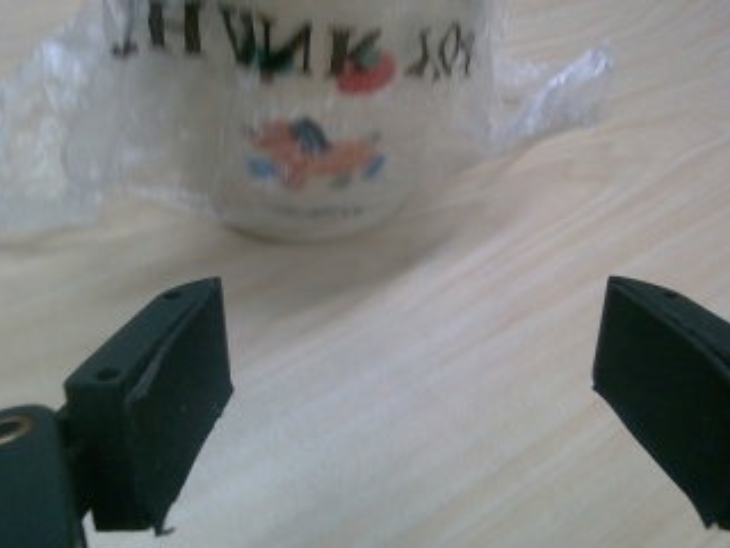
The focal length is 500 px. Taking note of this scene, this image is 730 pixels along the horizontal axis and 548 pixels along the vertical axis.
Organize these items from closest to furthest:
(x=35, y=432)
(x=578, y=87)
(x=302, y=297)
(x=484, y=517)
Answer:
(x=35, y=432) < (x=484, y=517) < (x=302, y=297) < (x=578, y=87)

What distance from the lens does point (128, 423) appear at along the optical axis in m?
0.063

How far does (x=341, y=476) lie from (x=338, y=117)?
5.12 inches

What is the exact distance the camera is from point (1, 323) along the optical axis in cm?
20.1

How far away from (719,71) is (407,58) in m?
0.354

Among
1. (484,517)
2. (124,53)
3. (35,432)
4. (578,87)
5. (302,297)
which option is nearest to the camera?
(35,432)

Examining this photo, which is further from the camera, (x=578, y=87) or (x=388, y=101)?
(x=578, y=87)

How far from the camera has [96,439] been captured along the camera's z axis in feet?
0.208

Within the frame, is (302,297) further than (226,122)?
Yes

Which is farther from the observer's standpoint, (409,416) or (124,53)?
(409,416)

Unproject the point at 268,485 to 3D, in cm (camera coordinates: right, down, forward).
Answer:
(-3.5, 7.7, 17.9)

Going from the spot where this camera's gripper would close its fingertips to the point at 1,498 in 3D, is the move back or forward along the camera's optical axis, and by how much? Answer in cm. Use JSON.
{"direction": "back", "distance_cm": 6.3}

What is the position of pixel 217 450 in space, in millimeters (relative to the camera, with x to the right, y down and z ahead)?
(-55, 66, 184)

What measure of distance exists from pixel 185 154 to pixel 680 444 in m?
0.168

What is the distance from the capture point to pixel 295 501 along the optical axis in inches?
6.97

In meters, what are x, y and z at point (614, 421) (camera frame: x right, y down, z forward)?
(0.105, 0.062, 0.208)

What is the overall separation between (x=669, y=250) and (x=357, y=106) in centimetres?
20.0

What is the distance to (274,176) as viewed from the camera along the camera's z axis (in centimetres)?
19.0

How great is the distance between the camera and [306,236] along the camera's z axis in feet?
0.761

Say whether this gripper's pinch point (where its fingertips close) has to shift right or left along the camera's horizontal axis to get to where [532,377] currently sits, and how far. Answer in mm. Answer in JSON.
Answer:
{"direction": "right", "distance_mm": 64}

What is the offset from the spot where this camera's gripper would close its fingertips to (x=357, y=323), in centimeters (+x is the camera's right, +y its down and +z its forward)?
(-1.3, 1.4, 10.7)

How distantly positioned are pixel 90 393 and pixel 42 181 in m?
0.214

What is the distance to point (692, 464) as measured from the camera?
7.2 centimetres

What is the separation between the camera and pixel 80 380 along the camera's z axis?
0.206 feet

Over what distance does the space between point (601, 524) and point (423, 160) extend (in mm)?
159

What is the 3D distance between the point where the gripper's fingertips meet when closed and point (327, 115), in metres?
0.088

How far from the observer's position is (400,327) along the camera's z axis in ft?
0.728
